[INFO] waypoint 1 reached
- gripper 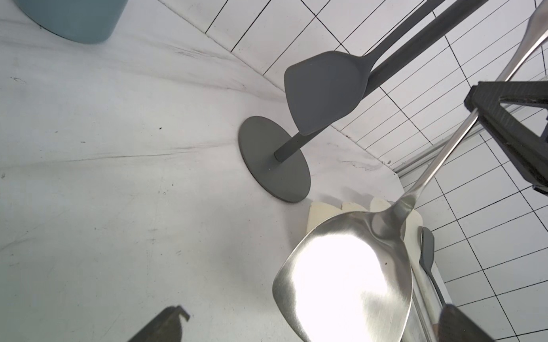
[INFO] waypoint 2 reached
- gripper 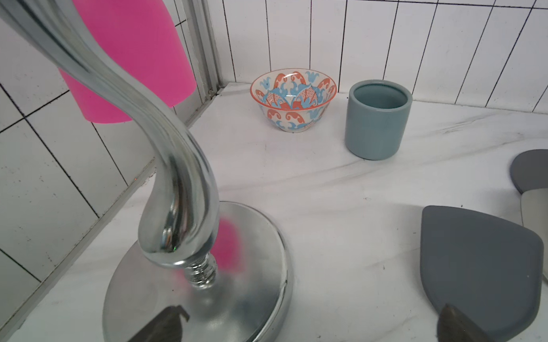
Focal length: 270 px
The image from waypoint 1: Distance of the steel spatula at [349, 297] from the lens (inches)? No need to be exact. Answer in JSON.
{"result_in": 8}

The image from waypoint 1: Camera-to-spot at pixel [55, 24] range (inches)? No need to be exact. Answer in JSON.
{"result_in": 10}

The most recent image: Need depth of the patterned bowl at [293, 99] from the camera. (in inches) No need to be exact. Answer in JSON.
{"result_in": 16}

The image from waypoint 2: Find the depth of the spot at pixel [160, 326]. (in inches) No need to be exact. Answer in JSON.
{"result_in": 3}

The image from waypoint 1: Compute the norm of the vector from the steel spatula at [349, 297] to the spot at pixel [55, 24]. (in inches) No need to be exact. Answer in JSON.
{"result_in": 13}

